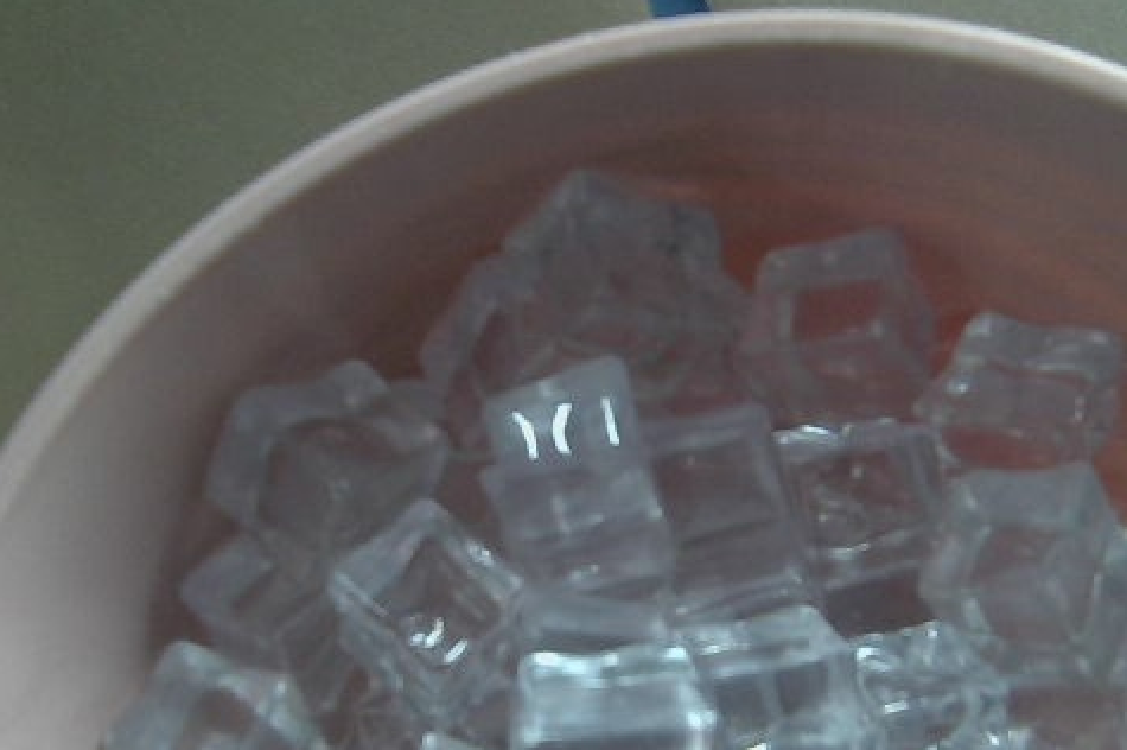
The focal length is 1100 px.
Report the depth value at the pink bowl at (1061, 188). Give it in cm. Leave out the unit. 13.2
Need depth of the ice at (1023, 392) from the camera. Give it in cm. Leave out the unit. 16.3
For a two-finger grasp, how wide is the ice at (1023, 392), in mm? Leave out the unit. 27
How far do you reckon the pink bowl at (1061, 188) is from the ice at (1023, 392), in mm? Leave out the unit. 38
